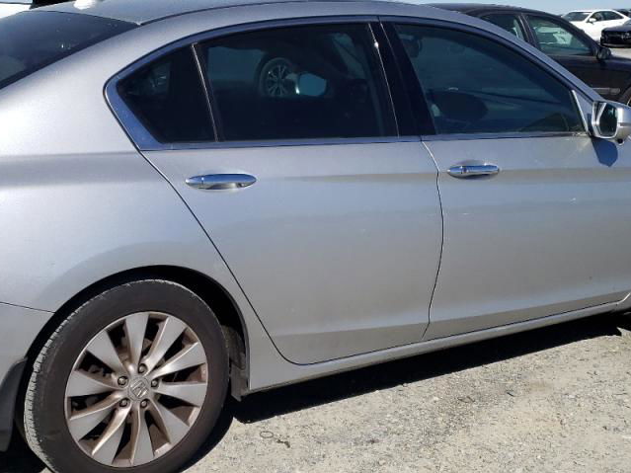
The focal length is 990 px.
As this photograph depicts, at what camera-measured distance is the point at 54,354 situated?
2945 mm

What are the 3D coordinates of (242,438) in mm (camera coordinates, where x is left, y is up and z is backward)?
(276, -764, -3730)

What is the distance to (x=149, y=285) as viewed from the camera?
3.12 meters

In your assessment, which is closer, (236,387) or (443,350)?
(236,387)

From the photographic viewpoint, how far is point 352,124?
3.72m

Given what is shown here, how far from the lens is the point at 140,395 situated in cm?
317

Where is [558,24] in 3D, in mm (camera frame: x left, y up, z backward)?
(-2711, 2383, -11485)

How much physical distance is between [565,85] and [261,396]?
188cm

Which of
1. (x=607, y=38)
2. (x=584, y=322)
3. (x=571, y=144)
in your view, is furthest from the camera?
(x=607, y=38)

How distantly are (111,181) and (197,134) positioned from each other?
40 cm

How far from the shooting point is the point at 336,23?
3834mm

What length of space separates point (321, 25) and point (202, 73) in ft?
2.02

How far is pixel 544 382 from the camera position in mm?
4442

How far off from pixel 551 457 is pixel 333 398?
905 mm

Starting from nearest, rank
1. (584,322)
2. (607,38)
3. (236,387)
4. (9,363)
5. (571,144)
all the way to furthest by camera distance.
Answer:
1. (9,363)
2. (236,387)
3. (571,144)
4. (584,322)
5. (607,38)

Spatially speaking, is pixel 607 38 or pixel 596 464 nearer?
pixel 596 464

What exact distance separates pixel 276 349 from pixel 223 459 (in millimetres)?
451

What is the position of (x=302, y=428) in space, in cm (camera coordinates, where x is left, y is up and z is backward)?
(5, -74, -385)

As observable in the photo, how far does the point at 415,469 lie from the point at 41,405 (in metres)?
1.37

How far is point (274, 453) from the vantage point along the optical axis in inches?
143

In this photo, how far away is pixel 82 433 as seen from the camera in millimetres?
3075

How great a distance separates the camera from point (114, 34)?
3344mm
